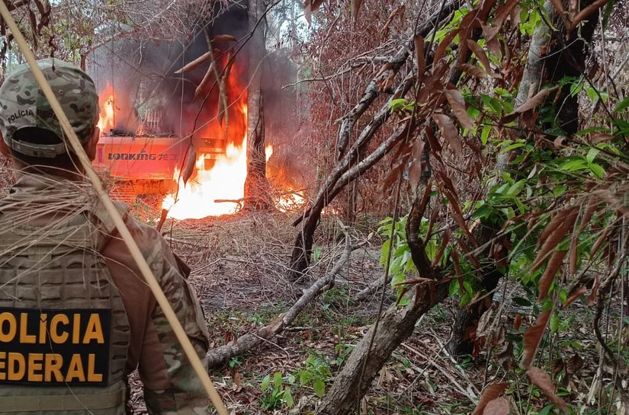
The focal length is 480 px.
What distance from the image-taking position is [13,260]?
118 cm

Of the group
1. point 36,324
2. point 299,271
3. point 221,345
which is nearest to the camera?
point 36,324

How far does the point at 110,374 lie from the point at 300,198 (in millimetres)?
6619

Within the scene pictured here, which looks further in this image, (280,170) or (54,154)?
(280,170)

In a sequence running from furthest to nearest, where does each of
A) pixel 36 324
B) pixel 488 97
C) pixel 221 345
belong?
pixel 221 345, pixel 488 97, pixel 36 324

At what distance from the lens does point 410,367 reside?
3.14m

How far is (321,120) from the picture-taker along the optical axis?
7.30 meters

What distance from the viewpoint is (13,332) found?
1.20 m

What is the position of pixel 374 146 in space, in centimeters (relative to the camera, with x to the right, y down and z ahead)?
(81, -82, 646)

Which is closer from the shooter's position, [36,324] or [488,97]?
[36,324]

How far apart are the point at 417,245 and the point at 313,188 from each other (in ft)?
15.9

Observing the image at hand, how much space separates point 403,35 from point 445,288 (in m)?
2.11

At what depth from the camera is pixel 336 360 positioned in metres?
3.20

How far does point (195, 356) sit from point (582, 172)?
1.38 m

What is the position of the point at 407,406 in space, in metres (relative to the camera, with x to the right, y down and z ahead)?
(0.53, 1.14, 2.75)

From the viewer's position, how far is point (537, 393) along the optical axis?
270 centimetres

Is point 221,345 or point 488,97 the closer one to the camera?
point 488,97

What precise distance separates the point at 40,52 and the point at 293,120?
6.16 m

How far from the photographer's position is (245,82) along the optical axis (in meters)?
9.20

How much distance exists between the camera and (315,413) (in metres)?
2.43

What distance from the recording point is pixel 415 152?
114 centimetres

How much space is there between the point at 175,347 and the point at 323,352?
2.28m

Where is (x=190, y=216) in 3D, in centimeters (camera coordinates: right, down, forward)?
(-214, 16, 831)
